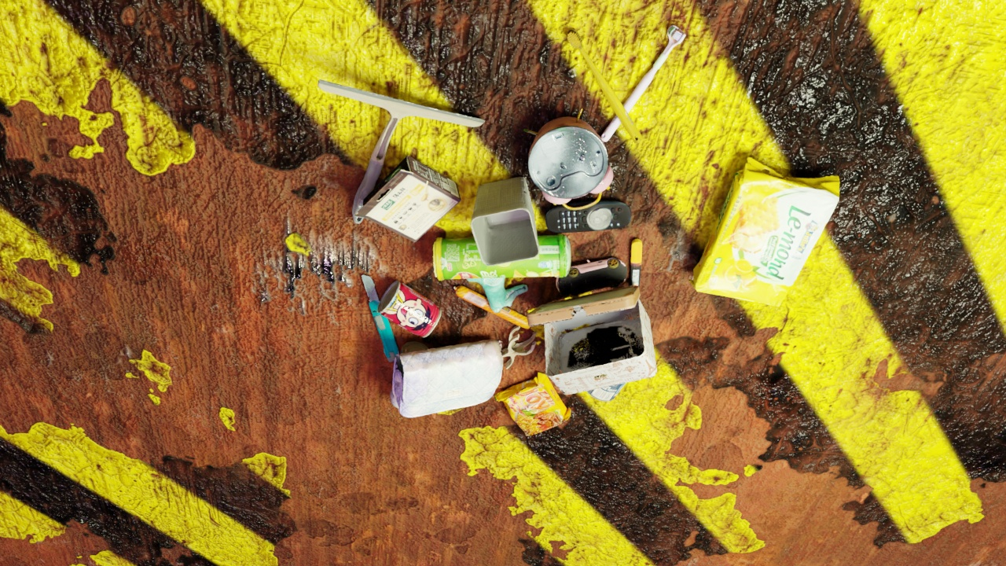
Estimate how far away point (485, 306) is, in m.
1.264
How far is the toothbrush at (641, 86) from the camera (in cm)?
103.0
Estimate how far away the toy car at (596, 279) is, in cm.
122.2
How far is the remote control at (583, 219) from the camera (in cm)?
115.6
